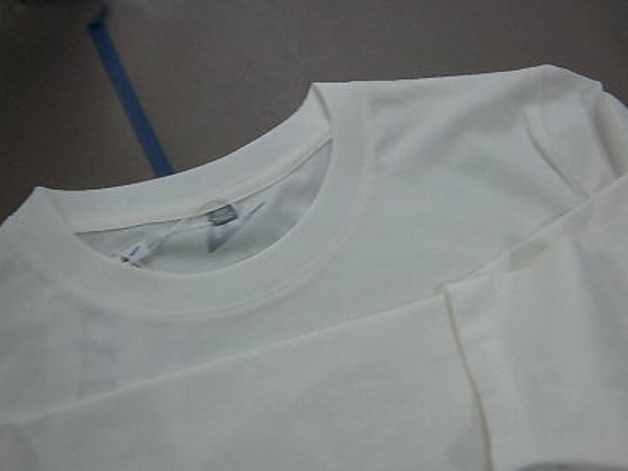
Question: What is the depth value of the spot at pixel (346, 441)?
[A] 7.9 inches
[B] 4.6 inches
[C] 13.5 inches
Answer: C

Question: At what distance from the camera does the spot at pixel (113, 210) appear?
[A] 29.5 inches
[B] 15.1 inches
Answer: B

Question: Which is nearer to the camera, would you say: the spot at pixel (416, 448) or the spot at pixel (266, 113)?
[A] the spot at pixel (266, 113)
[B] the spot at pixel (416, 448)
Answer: B

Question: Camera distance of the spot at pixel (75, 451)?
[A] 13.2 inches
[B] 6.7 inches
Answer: A

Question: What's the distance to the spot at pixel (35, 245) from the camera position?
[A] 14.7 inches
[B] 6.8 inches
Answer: A

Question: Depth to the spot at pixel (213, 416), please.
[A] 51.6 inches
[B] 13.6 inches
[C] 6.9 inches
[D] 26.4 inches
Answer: B

